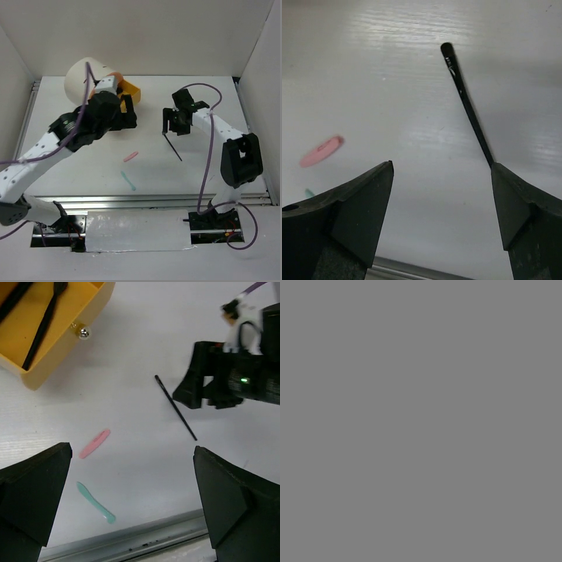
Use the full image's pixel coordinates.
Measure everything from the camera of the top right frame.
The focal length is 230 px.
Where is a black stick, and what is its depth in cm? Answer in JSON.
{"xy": [465, 99], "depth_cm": 21.4}
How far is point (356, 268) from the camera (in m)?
0.094
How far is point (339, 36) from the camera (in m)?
0.217
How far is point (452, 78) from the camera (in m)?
0.211
